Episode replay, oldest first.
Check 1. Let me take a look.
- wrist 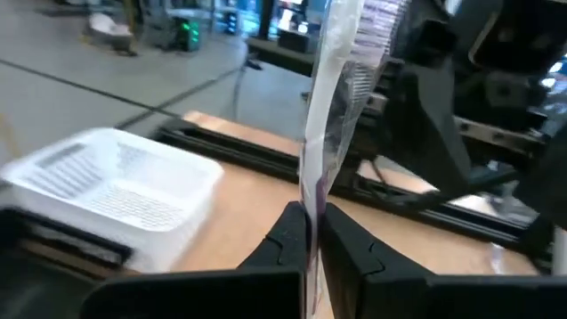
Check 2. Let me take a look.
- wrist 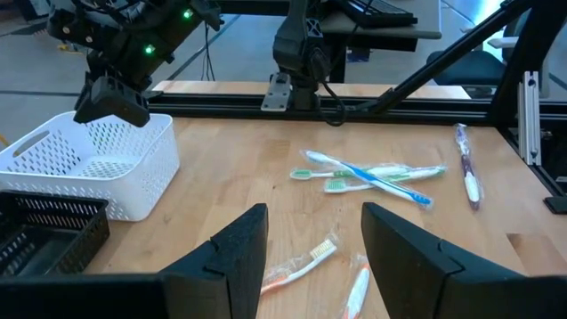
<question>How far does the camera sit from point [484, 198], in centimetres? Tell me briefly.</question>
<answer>Roughly 38.9 cm from the viewpoint.</answer>
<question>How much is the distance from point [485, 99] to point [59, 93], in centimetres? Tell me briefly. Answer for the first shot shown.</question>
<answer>Around 315.4 cm.</answer>
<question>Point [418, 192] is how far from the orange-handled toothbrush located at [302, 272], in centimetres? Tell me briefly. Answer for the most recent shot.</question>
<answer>Looks like 20.8 cm.</answer>
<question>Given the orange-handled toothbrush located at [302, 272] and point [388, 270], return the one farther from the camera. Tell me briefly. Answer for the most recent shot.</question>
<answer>The orange-handled toothbrush located at [302, 272], by depth.</answer>
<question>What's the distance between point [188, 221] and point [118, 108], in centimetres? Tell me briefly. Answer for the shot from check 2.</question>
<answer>I get 16.4 cm.</answer>
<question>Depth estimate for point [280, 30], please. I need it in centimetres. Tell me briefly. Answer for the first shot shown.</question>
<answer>The depth is 96.6 cm.</answer>
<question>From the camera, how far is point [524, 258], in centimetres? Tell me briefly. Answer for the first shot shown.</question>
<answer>Close to 50.3 cm.</answer>
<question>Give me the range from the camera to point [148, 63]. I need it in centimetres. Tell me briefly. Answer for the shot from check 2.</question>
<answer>33.1 cm or so.</answer>
